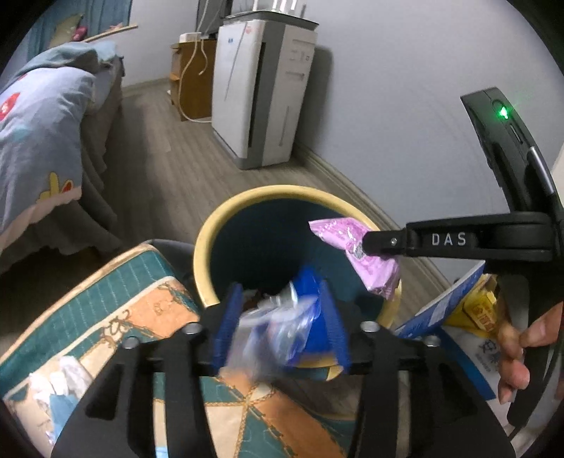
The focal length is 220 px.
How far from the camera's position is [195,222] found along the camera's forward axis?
1.954 ft

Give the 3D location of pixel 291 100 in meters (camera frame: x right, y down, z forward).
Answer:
(0.031, -0.473, 0.672)

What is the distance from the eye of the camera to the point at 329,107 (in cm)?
67.7

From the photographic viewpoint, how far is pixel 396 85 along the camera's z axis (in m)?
0.44

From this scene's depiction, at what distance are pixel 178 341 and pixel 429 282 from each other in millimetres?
705

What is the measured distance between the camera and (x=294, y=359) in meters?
0.17

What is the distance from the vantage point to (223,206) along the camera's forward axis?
27.9 centimetres

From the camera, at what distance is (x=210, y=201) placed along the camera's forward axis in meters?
0.66

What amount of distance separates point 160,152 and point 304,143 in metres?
0.64

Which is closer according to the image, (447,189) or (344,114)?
(447,189)

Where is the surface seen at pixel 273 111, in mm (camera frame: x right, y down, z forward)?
(-33, -425, 671)

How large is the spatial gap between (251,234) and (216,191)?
42.1cm

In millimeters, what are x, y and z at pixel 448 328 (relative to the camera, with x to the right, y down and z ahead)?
(273, 158, 253)

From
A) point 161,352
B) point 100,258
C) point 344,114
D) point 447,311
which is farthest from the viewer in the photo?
point 344,114

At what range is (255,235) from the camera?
347 mm

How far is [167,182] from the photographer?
68.8 centimetres

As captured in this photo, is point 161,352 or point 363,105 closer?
point 161,352

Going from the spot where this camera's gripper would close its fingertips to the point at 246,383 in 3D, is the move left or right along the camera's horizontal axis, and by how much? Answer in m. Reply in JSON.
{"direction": "left", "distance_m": 0.034}

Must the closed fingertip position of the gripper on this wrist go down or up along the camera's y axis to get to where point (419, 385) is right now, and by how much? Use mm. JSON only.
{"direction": "down", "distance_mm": 17}

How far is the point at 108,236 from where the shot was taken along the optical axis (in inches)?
15.92

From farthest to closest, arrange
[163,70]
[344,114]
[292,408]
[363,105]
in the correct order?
1. [163,70]
2. [344,114]
3. [363,105]
4. [292,408]

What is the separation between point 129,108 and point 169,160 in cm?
114.4

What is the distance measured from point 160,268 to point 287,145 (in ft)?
2.41

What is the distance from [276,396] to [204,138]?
106.2 cm

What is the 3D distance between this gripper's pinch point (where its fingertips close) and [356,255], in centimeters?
8.2

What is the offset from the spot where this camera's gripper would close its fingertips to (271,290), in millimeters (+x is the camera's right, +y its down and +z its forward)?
(-23, 87, 323)

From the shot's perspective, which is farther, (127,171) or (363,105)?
(127,171)
